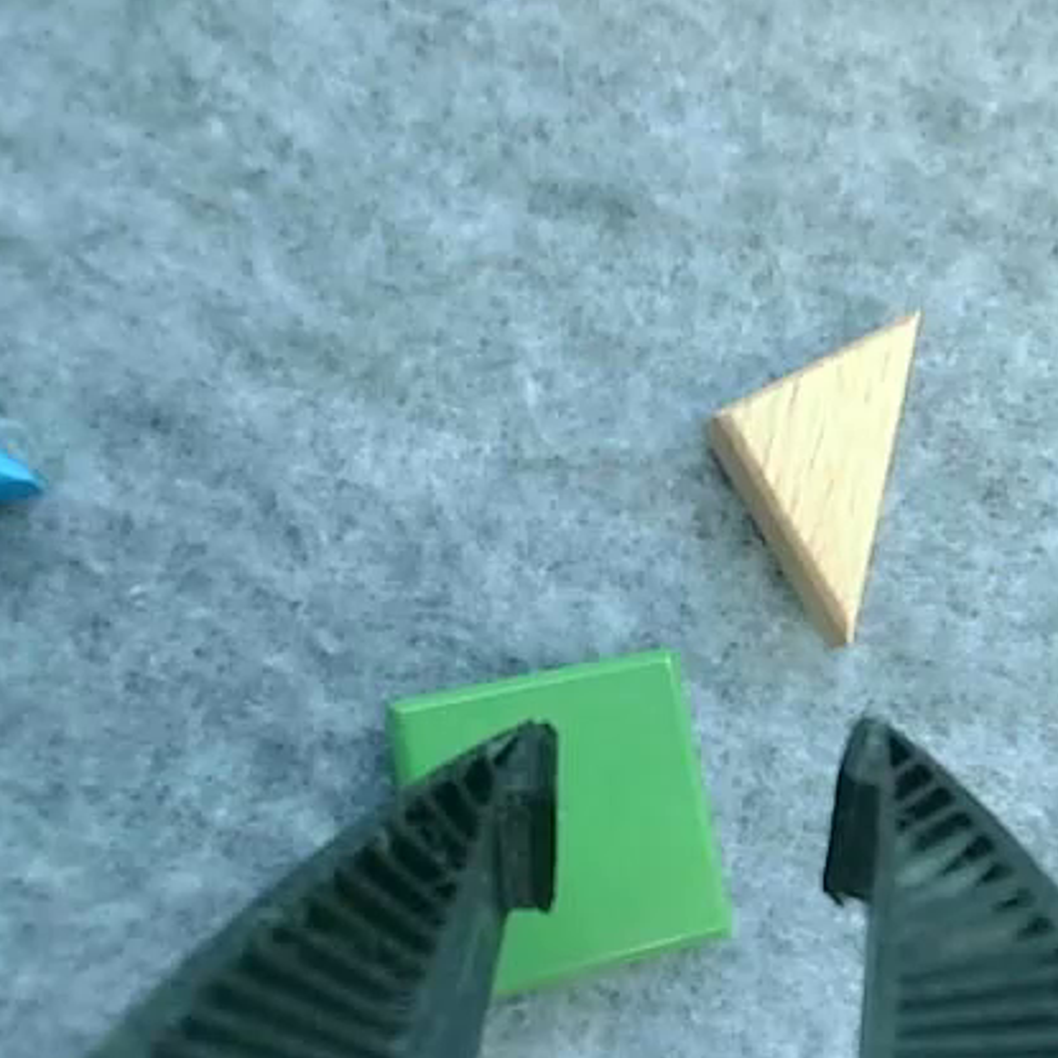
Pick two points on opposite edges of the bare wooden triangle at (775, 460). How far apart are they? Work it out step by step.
Real size ≈ 2.3 cm
Opposite edges: (713, 448), (885, 482)
Size in pixels = sqrt((885 - 713)^2 + (482 - 448)^2) = 175 px
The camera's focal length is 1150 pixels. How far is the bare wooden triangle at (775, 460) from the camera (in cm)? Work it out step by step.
Depth = focal length * real size / size in pixels = 1150 * 2.3 / 175 = 15.1 cm
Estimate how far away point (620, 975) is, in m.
0.141
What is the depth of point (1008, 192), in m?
0.177
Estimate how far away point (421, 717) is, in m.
0.135
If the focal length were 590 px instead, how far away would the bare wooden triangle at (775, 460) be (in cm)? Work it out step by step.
Depth = focal length * real size / size in pixels = 590 * 2.3 / 175 = 7.8 cm
